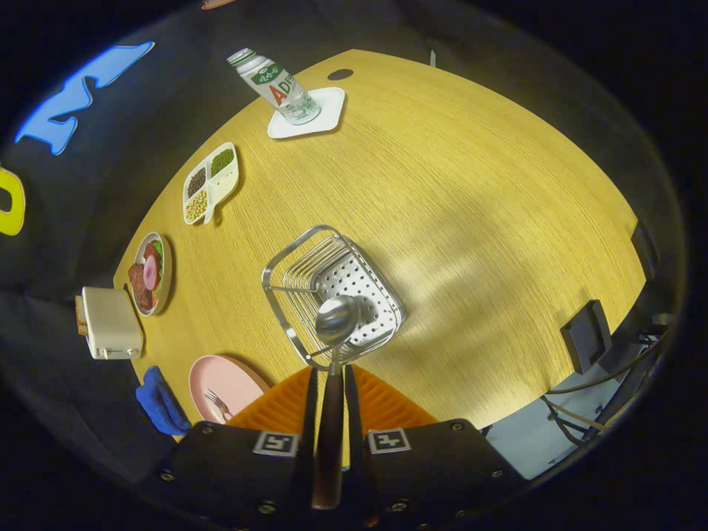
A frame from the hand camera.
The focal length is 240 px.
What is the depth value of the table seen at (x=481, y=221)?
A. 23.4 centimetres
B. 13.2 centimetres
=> A
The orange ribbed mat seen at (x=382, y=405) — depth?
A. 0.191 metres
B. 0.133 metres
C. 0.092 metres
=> C
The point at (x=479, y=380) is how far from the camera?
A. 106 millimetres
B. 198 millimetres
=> B
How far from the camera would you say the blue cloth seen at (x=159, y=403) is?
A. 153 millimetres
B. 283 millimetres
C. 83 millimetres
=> B
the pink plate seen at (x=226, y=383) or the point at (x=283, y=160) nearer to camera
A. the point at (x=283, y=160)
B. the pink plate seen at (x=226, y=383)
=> B
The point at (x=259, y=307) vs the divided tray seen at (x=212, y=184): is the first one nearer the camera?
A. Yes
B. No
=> A
